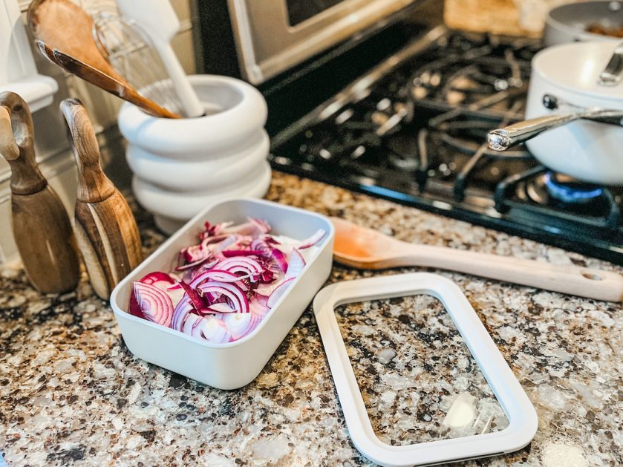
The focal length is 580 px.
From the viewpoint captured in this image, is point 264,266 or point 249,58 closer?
point 264,266

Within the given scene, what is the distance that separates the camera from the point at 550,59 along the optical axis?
0.79 m

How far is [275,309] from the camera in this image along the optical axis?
1.73 feet

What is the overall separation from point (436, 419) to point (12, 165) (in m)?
0.47

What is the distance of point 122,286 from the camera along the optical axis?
1.78ft

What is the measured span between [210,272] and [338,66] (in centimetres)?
59

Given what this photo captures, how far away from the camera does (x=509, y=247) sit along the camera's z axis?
711mm

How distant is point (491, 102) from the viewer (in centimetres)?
101

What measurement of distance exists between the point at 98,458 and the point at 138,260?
218 millimetres

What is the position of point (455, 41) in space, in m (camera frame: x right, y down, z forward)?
(0.32, -0.42, 1.27)

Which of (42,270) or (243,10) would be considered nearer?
(42,270)

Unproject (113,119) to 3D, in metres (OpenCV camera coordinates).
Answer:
(-0.27, -0.15, 0.78)

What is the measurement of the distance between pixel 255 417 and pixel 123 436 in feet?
0.37

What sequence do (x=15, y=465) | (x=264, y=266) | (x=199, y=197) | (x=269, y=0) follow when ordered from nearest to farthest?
(x=15, y=465)
(x=264, y=266)
(x=199, y=197)
(x=269, y=0)

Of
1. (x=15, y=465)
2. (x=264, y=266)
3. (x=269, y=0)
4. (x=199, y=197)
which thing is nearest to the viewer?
(x=15, y=465)

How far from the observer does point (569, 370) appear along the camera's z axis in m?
0.55

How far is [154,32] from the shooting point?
2.18 ft

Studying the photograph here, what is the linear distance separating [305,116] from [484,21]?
0.69 m

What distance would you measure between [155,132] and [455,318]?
1.26ft

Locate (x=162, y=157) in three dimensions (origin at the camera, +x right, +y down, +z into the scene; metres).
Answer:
(-0.17, -0.09, 0.67)

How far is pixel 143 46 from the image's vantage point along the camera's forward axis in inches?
30.4

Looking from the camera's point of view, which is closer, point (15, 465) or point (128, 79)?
point (15, 465)

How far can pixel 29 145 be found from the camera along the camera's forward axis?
0.57 m
